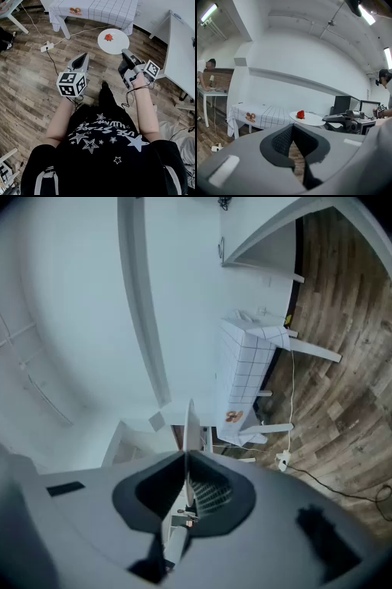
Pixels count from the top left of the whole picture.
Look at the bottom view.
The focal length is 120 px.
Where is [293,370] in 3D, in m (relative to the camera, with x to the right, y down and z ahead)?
(0.877, -0.200, 0.874)

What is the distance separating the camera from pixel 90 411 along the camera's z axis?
139.7 centimetres

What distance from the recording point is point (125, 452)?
2302mm

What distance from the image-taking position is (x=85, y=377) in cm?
101.7

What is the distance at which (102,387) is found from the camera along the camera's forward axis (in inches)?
44.78

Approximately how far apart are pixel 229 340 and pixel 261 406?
125.7cm

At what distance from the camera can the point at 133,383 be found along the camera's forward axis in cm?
111.9

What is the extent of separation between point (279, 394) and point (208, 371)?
2.599 feet

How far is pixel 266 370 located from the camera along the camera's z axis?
447 millimetres

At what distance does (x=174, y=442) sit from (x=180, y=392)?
1311 mm

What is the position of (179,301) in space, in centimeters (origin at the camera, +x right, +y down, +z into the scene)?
(-11.6, -68.4, 72.4)

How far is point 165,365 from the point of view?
1.143 metres

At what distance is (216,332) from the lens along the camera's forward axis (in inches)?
35.37

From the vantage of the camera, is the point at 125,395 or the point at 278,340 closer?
the point at 278,340

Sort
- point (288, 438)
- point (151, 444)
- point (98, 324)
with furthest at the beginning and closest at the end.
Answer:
1. point (151, 444)
2. point (288, 438)
3. point (98, 324)

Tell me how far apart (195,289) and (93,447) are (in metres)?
1.940

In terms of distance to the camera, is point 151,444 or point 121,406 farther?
point 151,444

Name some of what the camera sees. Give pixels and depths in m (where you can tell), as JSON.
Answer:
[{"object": "table", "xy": [252, 370], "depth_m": 0.439}, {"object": "plate", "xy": [188, 428]}]
